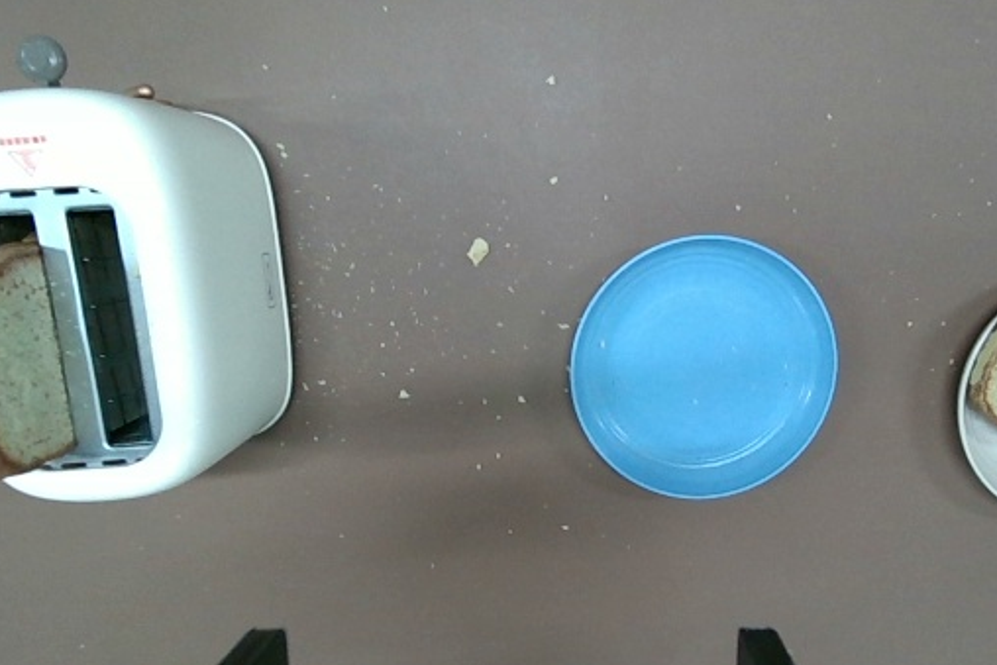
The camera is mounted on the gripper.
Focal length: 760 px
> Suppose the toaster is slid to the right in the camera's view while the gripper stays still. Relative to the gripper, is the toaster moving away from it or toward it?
toward it
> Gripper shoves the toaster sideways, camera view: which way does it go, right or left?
left
